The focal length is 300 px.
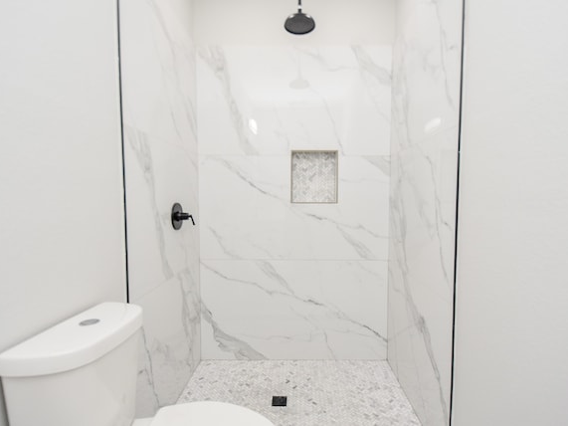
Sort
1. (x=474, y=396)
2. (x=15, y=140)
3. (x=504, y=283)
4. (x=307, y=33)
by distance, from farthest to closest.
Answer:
(x=307, y=33), (x=474, y=396), (x=504, y=283), (x=15, y=140)

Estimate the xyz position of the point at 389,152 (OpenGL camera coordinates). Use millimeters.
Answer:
(673, 383, -1892)

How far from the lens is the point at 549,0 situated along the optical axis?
27.3 inches

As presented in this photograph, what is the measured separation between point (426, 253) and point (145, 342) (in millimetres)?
1294

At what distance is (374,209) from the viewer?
1910 millimetres

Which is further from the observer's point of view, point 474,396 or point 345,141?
point 345,141

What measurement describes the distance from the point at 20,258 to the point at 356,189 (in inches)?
63.8

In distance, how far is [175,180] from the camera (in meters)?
1.61

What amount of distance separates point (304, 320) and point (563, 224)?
1.56 m

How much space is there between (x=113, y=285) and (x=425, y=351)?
1.35m

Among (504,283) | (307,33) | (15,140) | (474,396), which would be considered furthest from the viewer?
(307,33)

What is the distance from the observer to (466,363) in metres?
1.04

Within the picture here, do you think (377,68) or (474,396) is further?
(377,68)

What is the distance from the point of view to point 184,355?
1.73 metres

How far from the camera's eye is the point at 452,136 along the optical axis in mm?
1145

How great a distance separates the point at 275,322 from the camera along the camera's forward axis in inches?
78.1

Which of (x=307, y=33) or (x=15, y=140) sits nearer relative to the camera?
(x=15, y=140)

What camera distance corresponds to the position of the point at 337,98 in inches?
74.2

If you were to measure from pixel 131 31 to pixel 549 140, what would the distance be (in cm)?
144

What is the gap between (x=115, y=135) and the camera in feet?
3.65

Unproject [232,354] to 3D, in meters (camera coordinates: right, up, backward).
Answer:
(-0.34, -0.94, -2.01)

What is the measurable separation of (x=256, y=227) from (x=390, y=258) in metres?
0.88

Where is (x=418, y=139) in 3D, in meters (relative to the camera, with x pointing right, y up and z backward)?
(0.67, 0.36, -1.47)
